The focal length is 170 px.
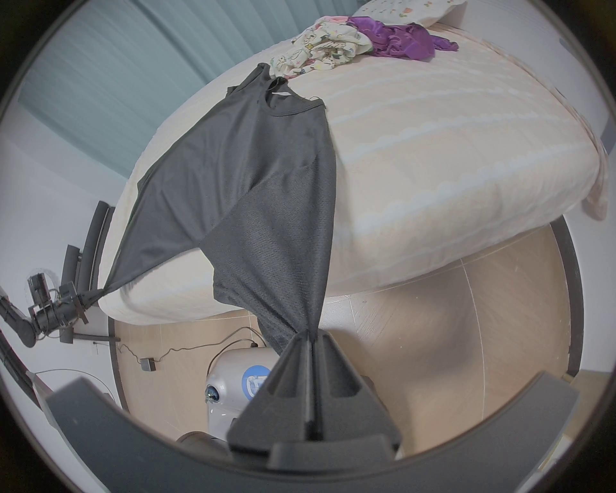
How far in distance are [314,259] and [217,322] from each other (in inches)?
30.77

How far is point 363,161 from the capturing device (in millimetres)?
155

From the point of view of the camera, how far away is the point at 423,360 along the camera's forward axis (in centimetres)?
38.8

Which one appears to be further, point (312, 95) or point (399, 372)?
point (399, 372)

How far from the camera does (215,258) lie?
16.2 cm

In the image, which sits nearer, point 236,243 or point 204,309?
point 236,243

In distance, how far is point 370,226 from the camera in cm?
14.7

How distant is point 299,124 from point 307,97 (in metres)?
0.106

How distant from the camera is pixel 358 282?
0.722 ft

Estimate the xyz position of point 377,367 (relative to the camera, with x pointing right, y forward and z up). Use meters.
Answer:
(0.221, 0.430, -0.379)

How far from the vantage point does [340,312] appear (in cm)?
53.0

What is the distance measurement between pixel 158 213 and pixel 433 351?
0.792 m

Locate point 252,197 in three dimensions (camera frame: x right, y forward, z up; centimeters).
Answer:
(-5.8, 16.5, 5.1)

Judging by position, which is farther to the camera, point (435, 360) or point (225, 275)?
point (435, 360)

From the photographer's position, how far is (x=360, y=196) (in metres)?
0.149

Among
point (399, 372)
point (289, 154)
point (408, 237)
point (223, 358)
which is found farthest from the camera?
point (399, 372)

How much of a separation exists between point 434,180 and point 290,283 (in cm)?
16.2

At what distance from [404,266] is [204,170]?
338 mm

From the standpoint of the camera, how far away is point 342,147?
0.553 feet

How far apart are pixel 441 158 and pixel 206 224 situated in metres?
0.293

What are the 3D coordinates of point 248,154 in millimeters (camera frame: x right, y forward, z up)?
(-76, 191, 119)

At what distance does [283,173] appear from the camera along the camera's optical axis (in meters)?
0.167

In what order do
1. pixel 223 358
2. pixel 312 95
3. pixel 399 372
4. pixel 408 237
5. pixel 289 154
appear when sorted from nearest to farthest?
pixel 408 237 < pixel 289 154 < pixel 312 95 < pixel 223 358 < pixel 399 372
